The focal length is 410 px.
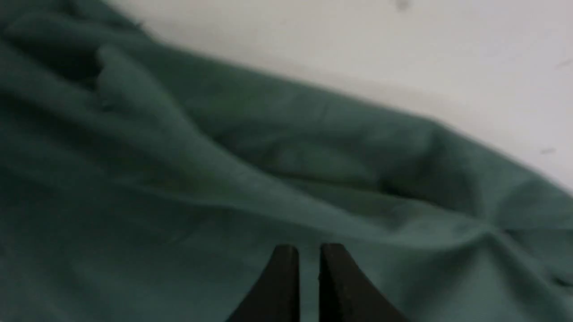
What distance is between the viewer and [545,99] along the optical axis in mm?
233

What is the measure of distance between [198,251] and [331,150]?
0.094 metres

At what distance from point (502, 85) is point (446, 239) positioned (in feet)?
0.322

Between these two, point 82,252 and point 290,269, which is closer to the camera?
point 290,269

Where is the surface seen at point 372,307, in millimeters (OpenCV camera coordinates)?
(15, 27, 80)

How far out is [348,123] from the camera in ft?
0.758

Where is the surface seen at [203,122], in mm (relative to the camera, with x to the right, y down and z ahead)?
(-53, -27, 237)

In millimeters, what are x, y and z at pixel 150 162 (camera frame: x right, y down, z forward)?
(-82, -3, 232)

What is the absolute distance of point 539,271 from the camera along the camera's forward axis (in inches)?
8.29

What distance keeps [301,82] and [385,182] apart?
0.256 feet

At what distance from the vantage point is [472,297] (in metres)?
0.210

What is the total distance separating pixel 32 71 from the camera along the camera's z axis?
0.239 metres

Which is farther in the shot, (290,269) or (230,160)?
(230,160)

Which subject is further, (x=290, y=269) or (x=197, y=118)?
(x=197, y=118)

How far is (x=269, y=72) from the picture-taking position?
0.837 feet

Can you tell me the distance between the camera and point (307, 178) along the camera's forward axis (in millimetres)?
231

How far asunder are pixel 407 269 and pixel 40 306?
0.657ft

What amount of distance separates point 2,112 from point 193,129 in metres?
0.111

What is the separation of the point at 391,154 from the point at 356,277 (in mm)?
145

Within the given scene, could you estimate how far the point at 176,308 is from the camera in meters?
0.223

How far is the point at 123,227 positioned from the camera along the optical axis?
0.764 ft
